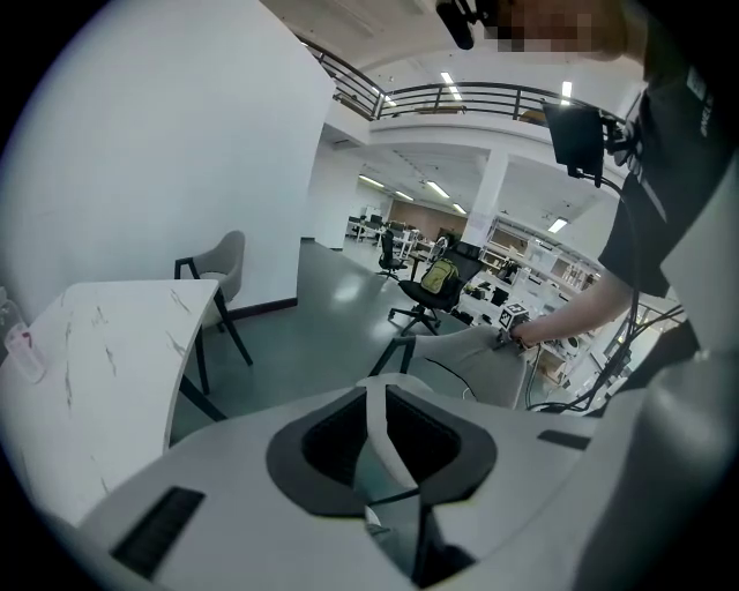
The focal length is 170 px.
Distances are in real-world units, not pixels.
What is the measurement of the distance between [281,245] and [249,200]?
432 millimetres

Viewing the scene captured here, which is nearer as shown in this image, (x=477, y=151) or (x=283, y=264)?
(x=283, y=264)

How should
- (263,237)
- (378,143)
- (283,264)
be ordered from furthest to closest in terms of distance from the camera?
(378,143) > (283,264) > (263,237)

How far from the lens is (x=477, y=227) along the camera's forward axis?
192.4 cm

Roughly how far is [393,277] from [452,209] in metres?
2.86

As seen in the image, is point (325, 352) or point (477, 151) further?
point (477, 151)

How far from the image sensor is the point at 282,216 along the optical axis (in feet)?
3.93

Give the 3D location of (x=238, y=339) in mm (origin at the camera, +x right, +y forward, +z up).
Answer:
(-766, 841, -232)

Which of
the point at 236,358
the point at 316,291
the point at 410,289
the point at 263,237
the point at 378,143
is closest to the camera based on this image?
the point at 236,358

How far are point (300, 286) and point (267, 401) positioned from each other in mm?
1501

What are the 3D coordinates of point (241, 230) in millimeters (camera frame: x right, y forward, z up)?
(-921, 1015, 487)

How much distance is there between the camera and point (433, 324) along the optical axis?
208.0 cm

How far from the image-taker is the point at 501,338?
525mm

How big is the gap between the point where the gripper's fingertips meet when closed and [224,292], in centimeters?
88.9

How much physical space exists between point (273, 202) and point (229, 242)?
0.48m

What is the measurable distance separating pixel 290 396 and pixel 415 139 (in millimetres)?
3500

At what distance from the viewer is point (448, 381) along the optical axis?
53.34 inches

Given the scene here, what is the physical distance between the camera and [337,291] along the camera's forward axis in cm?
228.7

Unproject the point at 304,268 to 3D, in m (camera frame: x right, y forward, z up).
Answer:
(-1.091, 2.654, 0.494)

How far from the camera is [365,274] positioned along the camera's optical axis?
326.4 cm

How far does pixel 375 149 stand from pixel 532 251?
3.55 m

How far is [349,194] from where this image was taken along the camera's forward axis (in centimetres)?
439.5

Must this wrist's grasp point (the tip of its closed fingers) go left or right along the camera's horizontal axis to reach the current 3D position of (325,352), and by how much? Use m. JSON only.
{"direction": "left", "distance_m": 0.381}

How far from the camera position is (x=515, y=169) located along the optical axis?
6.227ft

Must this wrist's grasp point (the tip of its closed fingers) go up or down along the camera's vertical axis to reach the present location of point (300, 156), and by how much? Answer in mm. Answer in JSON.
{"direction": "up", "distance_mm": 1129}

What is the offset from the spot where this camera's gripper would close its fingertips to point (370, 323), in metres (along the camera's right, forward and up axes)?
(-0.037, 1.726, -0.207)
